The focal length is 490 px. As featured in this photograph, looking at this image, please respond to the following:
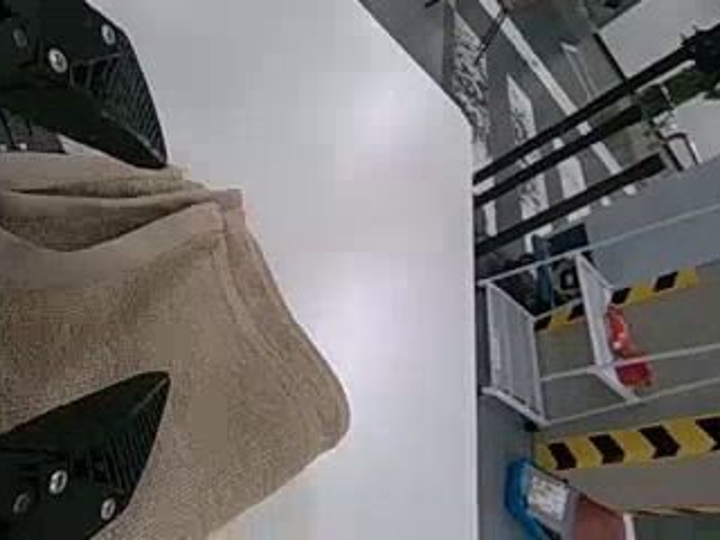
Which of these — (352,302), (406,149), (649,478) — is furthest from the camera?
(649,478)

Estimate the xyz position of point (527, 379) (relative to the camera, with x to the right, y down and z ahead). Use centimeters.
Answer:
(74.0, 48.4, 217.4)

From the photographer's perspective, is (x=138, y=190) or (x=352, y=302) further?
(x=352, y=302)

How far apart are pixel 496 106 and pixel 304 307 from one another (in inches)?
139.29

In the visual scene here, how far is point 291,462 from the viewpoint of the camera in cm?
25.1

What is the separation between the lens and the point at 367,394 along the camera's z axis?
1.239 feet

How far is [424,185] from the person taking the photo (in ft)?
1.84

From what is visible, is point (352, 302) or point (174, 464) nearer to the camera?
point (174, 464)

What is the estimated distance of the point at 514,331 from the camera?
7.429 feet

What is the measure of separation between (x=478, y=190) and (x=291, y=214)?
96.06 inches

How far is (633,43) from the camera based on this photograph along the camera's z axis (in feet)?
22.91

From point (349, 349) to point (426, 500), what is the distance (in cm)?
12.9

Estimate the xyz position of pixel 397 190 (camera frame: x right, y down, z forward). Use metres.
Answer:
(0.039, -0.085, 0.519)

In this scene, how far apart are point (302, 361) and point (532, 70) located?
201.75 inches

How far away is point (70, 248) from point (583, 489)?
2.52m

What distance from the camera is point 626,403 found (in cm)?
187.8

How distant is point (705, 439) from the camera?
1.71 metres

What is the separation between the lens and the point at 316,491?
1.034 feet

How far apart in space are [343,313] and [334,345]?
3.1cm

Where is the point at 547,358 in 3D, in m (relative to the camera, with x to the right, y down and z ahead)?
(0.881, 0.418, 2.307)

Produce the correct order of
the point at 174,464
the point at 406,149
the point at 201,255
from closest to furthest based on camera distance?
the point at 174,464
the point at 201,255
the point at 406,149

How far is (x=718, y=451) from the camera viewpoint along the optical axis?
170.0 cm

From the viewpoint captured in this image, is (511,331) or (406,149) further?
(511,331)
